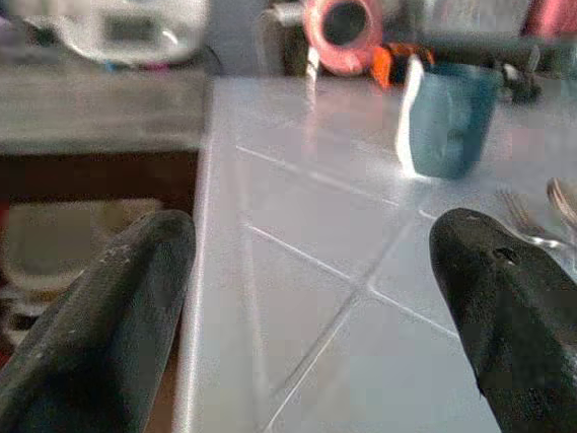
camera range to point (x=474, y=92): 31.6 centimetres
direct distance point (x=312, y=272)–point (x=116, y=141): 32.1 centimetres
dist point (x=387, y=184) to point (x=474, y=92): 10.0 centimetres
